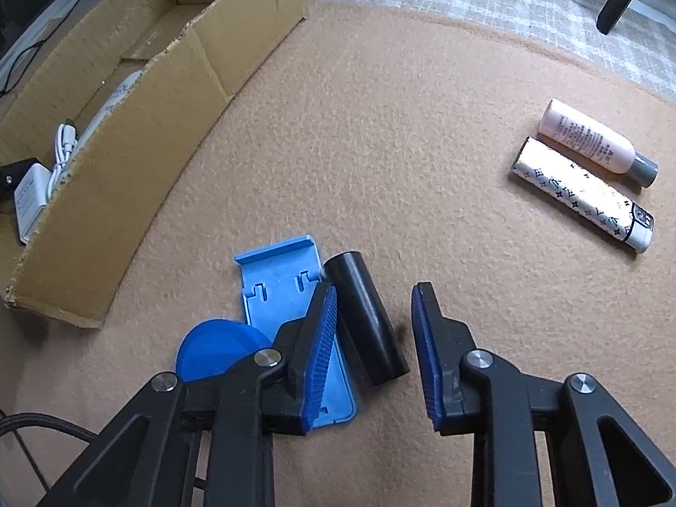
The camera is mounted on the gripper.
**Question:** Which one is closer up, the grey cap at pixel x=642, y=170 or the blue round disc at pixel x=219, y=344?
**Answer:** the blue round disc

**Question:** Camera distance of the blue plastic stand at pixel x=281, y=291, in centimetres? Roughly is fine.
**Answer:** 14 centimetres

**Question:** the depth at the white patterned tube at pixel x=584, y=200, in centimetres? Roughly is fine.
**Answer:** 14 centimetres

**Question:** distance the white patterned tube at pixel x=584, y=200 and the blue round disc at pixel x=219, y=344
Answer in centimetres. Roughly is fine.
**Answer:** 17 centimetres

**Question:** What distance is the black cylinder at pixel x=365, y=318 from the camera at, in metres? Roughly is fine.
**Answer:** 0.12 metres

